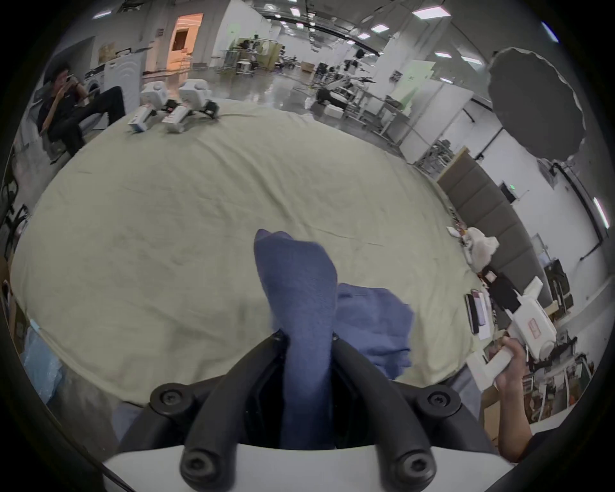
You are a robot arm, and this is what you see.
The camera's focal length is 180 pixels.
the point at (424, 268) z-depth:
483 millimeters
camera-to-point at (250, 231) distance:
337 millimeters
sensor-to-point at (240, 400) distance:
45 millimeters
